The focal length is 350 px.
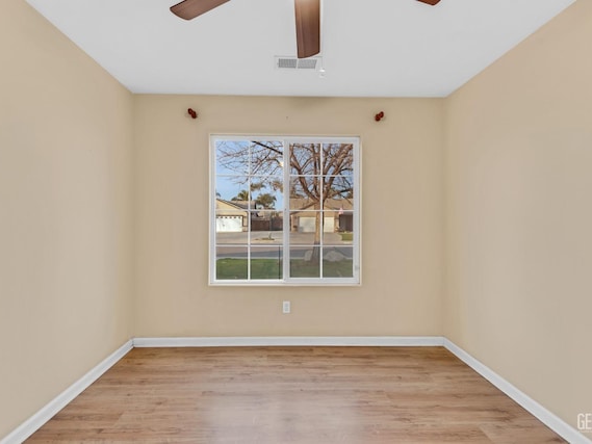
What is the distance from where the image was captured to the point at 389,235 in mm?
3498

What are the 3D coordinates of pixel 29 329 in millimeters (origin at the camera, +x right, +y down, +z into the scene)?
(-1541, 620, 1977)

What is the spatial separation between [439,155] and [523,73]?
1.18 m

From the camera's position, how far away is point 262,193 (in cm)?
350

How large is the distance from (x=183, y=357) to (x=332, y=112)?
2694 millimetres

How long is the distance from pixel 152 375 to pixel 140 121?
90.7 inches

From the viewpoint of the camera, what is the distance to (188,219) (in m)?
3.37

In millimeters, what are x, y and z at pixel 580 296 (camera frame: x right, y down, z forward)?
(1563, 413, 1984)

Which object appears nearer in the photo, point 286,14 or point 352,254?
point 286,14

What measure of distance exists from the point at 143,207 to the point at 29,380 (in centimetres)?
172

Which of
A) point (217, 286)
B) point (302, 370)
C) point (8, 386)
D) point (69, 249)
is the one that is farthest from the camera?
point (217, 286)

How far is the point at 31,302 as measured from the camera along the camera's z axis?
1.99 meters

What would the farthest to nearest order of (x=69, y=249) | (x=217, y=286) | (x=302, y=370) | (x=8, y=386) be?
(x=217, y=286)
(x=302, y=370)
(x=69, y=249)
(x=8, y=386)

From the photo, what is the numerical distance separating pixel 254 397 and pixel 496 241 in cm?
212

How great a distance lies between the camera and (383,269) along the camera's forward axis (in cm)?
350

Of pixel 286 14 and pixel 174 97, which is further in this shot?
pixel 174 97

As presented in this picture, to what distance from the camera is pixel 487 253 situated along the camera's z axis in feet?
9.25

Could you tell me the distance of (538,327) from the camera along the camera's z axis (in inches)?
89.7

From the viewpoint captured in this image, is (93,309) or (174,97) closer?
(93,309)

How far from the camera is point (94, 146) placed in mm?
2681

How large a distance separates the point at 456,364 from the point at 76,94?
3.69 m

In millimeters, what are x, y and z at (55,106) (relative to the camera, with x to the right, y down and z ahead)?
(-1547, -742, 2205)

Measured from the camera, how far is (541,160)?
2.26 meters
